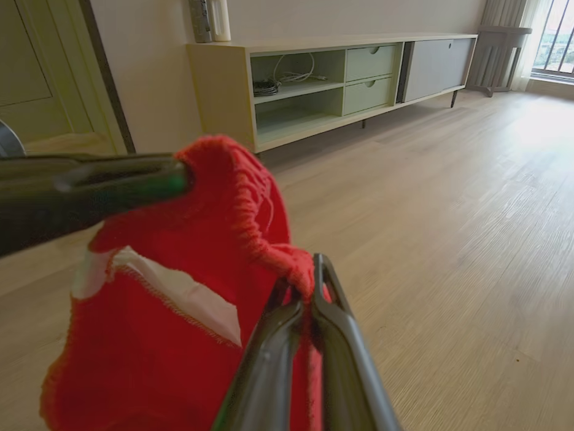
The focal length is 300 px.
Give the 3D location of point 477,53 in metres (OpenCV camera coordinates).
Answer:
(1.741, -1.481, 2.622)

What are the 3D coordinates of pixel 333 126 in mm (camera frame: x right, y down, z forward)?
(222, -426, 1439)

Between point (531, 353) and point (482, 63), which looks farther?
point (482, 63)

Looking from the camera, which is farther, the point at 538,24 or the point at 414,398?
the point at 538,24

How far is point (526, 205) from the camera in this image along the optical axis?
3.597 feet

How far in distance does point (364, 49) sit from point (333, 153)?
50.1cm

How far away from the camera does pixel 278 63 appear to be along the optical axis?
1.378m

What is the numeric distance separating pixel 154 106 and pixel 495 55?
9.472 ft

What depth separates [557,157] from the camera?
146.1 cm

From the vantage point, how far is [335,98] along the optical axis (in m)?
1.457

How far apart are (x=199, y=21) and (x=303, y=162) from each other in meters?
0.721

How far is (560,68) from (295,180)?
122.39 inches

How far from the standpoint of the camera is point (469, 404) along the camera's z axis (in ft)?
1.758

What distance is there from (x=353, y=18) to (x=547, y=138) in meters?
1.371

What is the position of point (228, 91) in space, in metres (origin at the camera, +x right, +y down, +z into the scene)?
(-0.227, -0.479, 1.185)

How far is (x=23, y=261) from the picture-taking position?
0.943 m

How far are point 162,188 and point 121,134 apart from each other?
4.271ft

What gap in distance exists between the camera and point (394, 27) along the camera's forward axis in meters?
1.967

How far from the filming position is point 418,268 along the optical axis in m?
0.844

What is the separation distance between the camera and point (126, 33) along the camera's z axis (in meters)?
1.084

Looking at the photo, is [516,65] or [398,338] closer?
[398,338]

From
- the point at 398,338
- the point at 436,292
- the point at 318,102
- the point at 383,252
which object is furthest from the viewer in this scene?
the point at 318,102

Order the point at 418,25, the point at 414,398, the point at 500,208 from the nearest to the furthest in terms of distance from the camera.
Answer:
the point at 414,398, the point at 500,208, the point at 418,25
